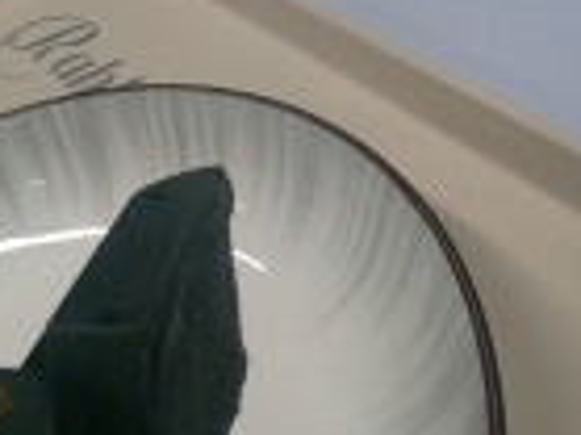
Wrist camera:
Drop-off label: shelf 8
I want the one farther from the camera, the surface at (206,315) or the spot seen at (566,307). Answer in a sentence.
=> The spot seen at (566,307) sits farther back.
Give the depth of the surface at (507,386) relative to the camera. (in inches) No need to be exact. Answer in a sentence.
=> The camera is 7 inches from the surface at (507,386).
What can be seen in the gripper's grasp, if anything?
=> Nothing that can be seen
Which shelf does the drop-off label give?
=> Shelf 8
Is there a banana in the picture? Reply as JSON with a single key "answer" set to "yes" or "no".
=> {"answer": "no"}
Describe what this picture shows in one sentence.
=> A dark gripper finger reaches over a round whitish dish with grey streaks and a dark rim, which sits on a beige surface with some dark script lettering.
